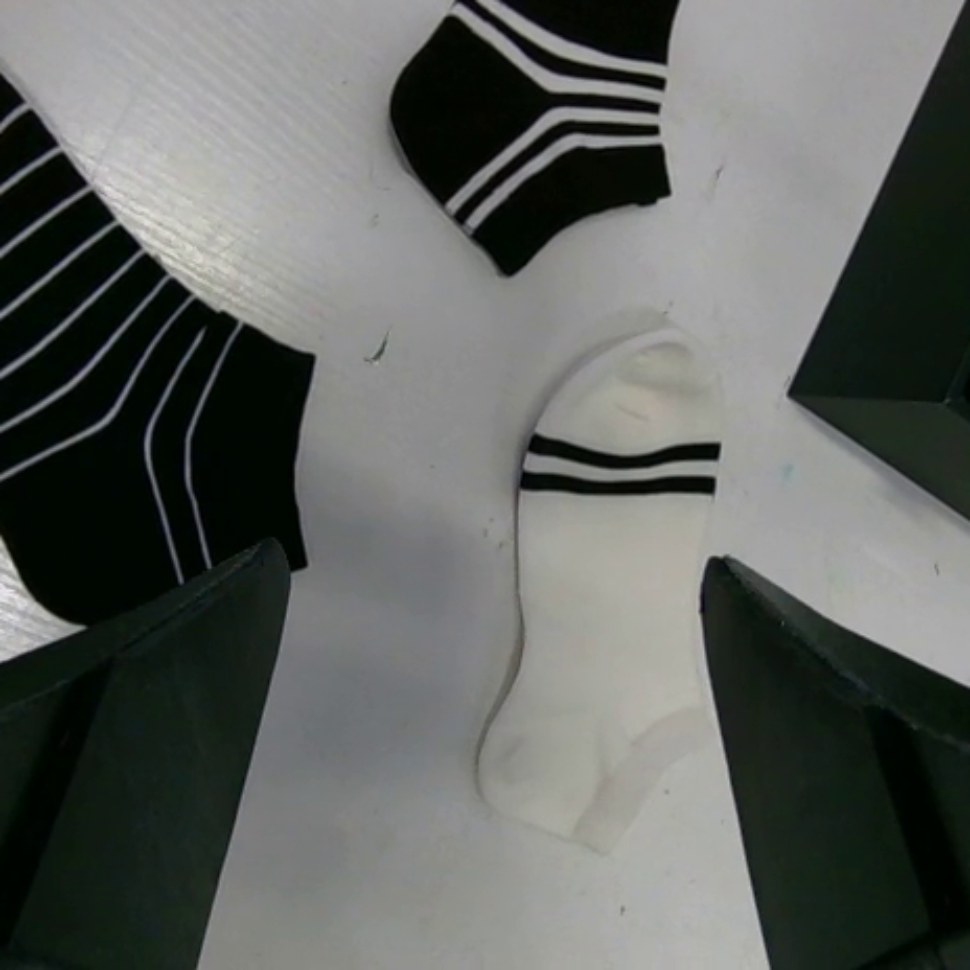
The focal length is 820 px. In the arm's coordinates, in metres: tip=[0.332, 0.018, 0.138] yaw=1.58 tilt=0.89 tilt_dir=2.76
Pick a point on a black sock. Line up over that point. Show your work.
Black sock: pixel (525, 107)
Where the gripper would land: (343, 500)
Error right in the picture ≈ 0.058 m
Error up in the picture ≈ 0.128 m
Picture right, in the arm's axes = (cos(yaw), sin(yaw)) = (cos(1.58), sin(1.58)) = (-0.009, 1.000)
Picture up, in the arm's axes = (-sin(yaw), cos(yaw)) = (-1.000, -0.009)
Move = error right · picture right + error up · picture up = 0.058 · (-0.009, 1.000) + 0.128 · (-1.000, -0.009) = (-0.129, 0.057) m
Goal = tip + move = (0.332, 0.018) + (-0.129, 0.057) = (0.203, 0.075) m
Distance to move = √((-0.129)² + 0.057²) = 0.141 m
Lined up already (within 0.02 m)? 0.141 ≥ 0.02, so no
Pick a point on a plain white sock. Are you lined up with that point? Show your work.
Plain white sock: pixel (605, 703)
Where the gripper would land: (343, 500)
Error right in the picture ≈ 0.097 m
Error up in the picture ≈ -0.081 m
Picture right, in the arm's axes = (cos(yaw), sin(yaw)) = (cos(1.58), sin(1.58)) = (-0.009, 1.000)
Picture up, in the arm's axes = (-sin(yaw), cos(yaw)) = (-1.000, -0.009)
Move = error right · picture right + error up · picture up = 0.097 · (-0.009, 1.000) + (-0.081) · (-1.000, -0.009) = (0.080, 0.098) m
Goal = tip + move = (0.332, 0.018) + (0.080, 0.098) = (0.412, 0.116) m
Distance to move = √(0.080² + 0.098²) = 0.127 m
Lined up (within 0.02 m)? 0.127 ≥ 0.02, so no
